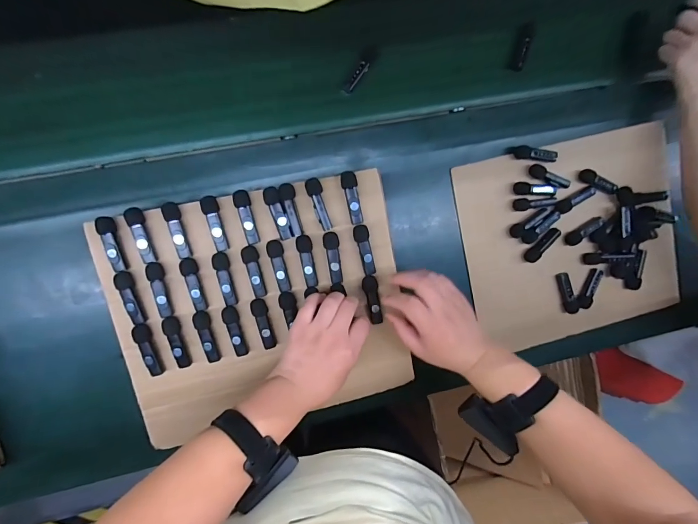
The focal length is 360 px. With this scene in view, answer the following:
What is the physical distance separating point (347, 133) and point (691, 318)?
0.658 meters

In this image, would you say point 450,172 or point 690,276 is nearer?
point 450,172

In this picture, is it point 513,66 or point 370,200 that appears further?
point 513,66

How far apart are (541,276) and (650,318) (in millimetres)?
274

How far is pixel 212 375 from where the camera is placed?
0.458m

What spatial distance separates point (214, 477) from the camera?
31.1 centimetres

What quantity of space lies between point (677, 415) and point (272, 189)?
1816mm

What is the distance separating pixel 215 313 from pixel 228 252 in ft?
0.261

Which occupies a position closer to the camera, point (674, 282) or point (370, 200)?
point (370, 200)

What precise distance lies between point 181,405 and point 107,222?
0.788 feet

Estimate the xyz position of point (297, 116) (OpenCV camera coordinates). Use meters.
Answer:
(-0.084, -0.237, 0.593)

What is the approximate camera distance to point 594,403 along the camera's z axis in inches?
27.60

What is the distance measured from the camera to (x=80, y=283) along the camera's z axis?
47.1cm

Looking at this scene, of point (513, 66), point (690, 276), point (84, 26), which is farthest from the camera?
point (690, 276)

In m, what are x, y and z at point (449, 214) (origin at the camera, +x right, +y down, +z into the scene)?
(0.148, -0.070, 0.534)

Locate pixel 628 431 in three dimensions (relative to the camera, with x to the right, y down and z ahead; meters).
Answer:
(1.252, 0.756, 1.629)

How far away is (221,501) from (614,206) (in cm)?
63.3

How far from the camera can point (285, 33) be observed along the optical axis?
538 millimetres

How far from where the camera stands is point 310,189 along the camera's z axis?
0.439 m

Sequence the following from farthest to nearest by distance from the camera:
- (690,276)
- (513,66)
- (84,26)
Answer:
(690,276), (513,66), (84,26)

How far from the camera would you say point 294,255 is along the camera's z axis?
45.7 centimetres

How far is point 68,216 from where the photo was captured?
0.460 meters

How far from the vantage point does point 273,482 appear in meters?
0.380
